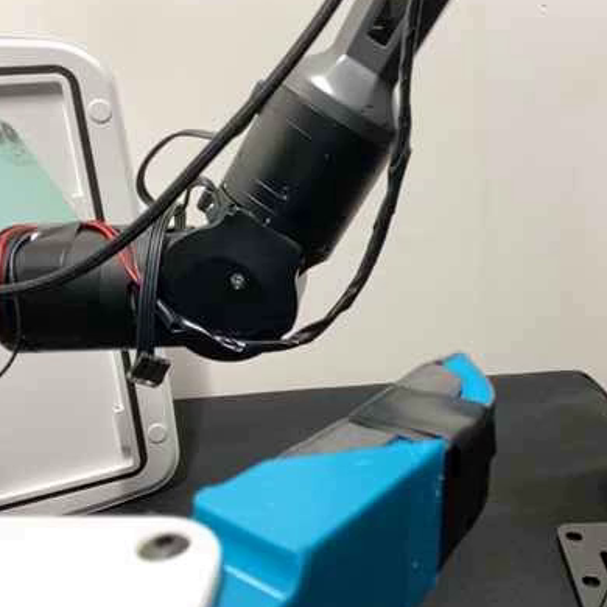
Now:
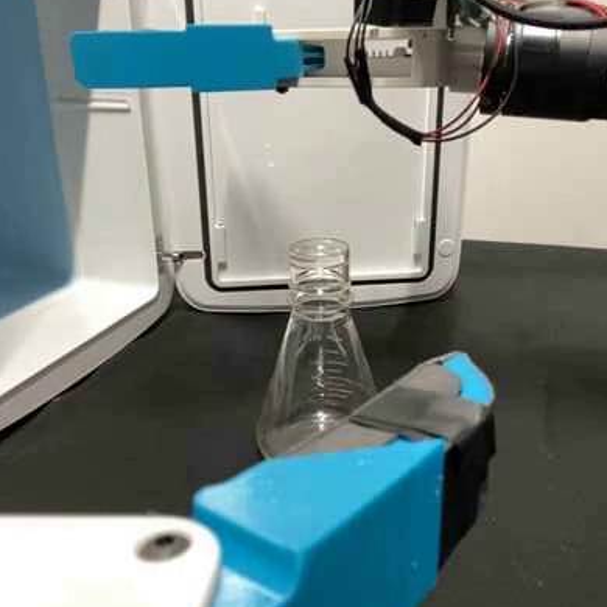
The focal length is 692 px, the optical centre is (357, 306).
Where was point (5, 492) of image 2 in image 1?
out of view
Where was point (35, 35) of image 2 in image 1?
out of view
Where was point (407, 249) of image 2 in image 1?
[111, 444]
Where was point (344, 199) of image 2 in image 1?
[18, 405]
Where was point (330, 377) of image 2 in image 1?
out of view
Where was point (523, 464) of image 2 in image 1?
out of view
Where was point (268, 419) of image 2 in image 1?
out of view
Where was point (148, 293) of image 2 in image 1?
out of view
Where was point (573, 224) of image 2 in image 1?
[326, 365]
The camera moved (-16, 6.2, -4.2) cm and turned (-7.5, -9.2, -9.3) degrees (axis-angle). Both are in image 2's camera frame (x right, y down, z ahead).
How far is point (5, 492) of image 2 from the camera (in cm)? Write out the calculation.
In image 1: out of view, so can't triangulate
Depth by eye ≈ 39.1 cm
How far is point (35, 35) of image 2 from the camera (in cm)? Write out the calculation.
In image 1: out of view, so can't triangulate
Depth by eye ≈ 54.2 cm
